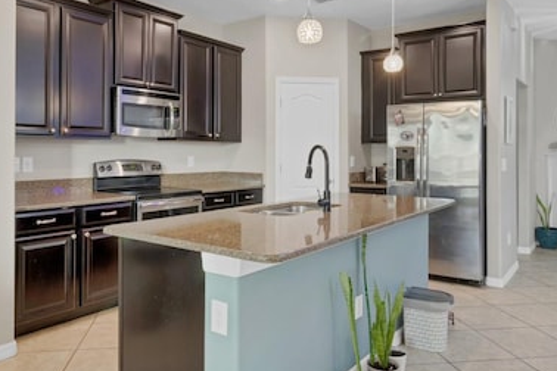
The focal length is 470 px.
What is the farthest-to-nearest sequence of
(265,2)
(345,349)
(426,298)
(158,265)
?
1. (265,2)
2. (426,298)
3. (345,349)
4. (158,265)

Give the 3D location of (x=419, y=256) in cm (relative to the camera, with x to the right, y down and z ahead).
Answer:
(102, 51, 354)

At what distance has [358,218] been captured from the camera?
243 cm

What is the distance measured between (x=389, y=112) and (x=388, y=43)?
1.23 metres

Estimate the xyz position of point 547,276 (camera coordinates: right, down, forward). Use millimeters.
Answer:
(2758, 917, 5062)

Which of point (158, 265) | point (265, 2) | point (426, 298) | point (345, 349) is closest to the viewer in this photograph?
point (158, 265)

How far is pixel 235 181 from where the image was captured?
542 centimetres

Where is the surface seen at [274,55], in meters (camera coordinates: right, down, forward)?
(-0.05, -1.48, 5.18)

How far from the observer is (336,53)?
5.34 meters

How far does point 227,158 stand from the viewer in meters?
5.52

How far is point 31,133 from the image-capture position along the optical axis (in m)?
3.26

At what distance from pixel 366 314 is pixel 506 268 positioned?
8.72 feet

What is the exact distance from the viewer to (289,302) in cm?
213

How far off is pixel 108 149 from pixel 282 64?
215 centimetres

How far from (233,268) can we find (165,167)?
332 cm

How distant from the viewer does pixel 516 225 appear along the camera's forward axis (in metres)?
5.60

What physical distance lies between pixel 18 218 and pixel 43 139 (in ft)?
3.02

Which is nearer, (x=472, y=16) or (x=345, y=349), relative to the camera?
(x=345, y=349)

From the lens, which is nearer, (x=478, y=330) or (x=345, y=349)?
(x=345, y=349)

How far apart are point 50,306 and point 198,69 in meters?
2.63

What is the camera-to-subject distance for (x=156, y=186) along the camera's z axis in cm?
466

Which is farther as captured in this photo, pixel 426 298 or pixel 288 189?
pixel 288 189

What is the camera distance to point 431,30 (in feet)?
15.9
